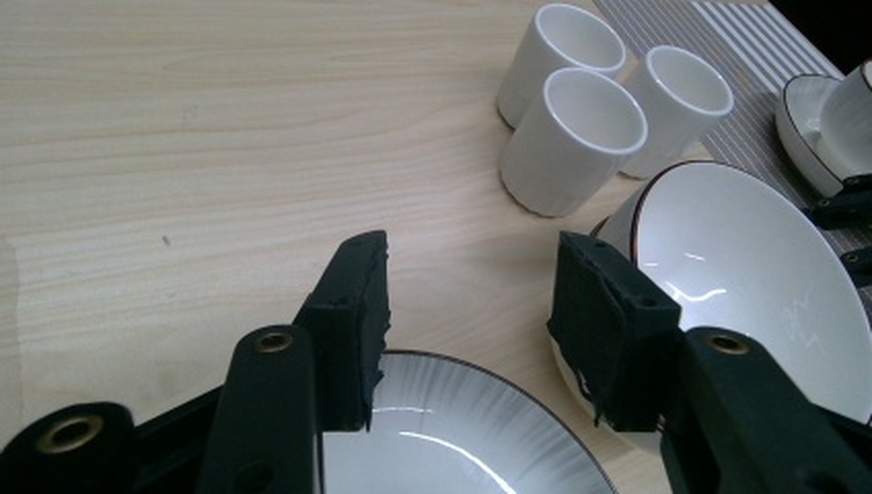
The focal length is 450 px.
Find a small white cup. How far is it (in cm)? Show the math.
Location: (570, 40)
Edge pixels: (503, 79), (606, 27)
Apparent size = √((606 − 503)² + (79 − 27)²) = 115 px
True size ≈ 7.3 cm
Distance = focal length × true size / apparent size = 450 × 7.3 / 115 = 28.6 cm
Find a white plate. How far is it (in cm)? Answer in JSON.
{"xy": [463, 437], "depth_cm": 18.6}
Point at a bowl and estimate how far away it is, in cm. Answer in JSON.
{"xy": [712, 233], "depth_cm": 20.3}
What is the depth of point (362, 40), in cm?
32.0
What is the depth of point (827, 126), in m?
0.371
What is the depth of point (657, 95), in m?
0.270
